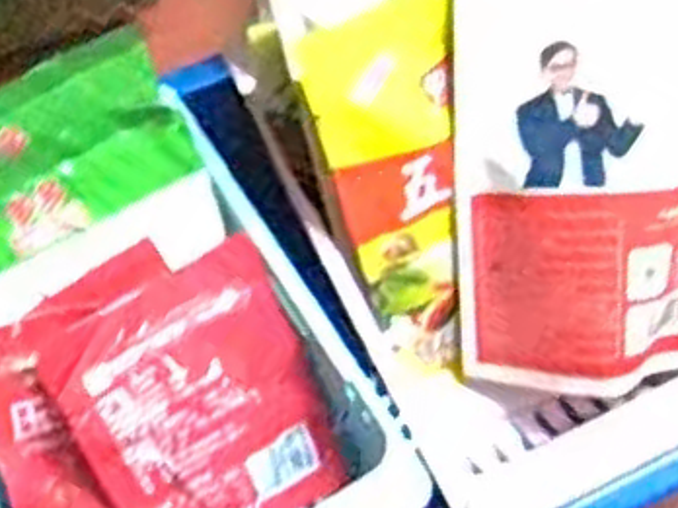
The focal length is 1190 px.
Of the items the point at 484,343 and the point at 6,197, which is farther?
the point at 484,343

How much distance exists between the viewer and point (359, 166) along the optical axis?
462 mm

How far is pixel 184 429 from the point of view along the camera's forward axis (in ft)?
1.544

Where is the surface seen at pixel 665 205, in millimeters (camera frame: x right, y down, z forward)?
(131, -20, 485)

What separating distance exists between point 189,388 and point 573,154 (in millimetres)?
178

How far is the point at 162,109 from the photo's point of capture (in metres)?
0.477

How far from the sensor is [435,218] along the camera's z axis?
48.5cm

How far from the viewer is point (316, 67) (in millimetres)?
446

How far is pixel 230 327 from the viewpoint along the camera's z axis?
1.601 feet

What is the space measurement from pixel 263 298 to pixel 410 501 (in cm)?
10.2

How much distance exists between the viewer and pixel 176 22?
1.879 ft

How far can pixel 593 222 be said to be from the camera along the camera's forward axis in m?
0.479

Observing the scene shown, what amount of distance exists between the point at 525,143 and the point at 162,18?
198 mm

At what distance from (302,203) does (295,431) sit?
9.5 cm

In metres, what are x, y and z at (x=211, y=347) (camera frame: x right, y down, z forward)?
(-0.052, 0.038, 0.482)

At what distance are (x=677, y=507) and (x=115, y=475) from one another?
0.244m

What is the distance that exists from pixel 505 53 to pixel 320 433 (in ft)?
0.565

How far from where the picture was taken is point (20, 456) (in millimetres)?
465

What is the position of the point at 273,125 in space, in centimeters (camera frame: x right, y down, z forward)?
(-2.7, -5.3, 49.5)
